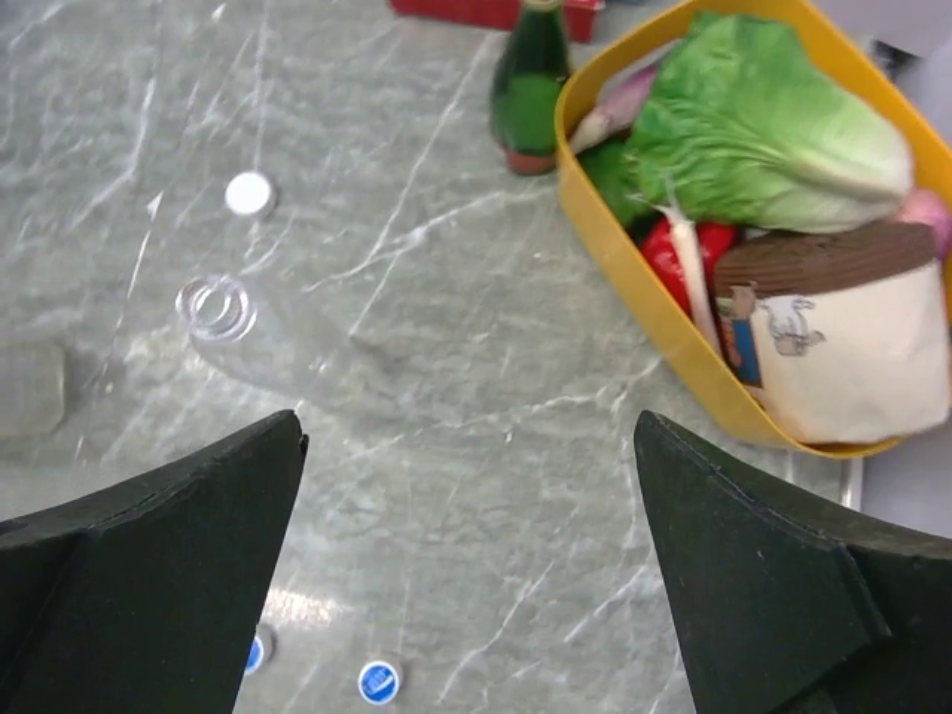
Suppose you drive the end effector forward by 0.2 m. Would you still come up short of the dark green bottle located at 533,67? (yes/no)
yes

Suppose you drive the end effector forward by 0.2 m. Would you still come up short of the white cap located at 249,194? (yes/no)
yes

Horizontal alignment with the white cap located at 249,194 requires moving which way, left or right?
left

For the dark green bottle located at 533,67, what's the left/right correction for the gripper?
3.3 cm to the right

